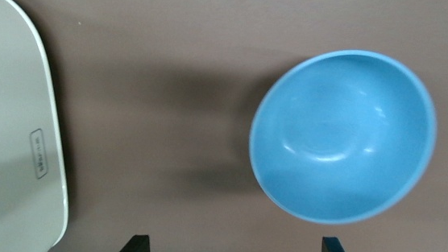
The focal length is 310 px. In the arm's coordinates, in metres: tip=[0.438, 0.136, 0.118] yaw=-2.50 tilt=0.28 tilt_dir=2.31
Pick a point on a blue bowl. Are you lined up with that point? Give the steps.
Blue bowl: at (344, 135)
Spot straight below the gripper: (240, 147)
Offset right in the image ≈ 0.090 m
Offset up in the image ≈ 0.013 m
Image right, in the arm's axes = (cos(yaw), sin(yaw)) = (cos(-2.50), sin(-2.50)) = (-0.801, -0.598)
Image up, in the arm's axes = (-sin(yaw), cos(yaw)) = (0.598, -0.801)
Move = offset right · image right + offset up · image up = 0.090 · (-0.801, -0.598) + 0.013 · (0.598, -0.801) = (-0.064, -0.064) m
Target = tip + move = (0.438, 0.136) + (-0.064, -0.064) = (0.374, 0.072) m
Distance to move = √((-0.064)² + (-0.064)²) = 0.091 m
Lined up (within 0.02 m)? 0.091 ≥ 0.02, so no
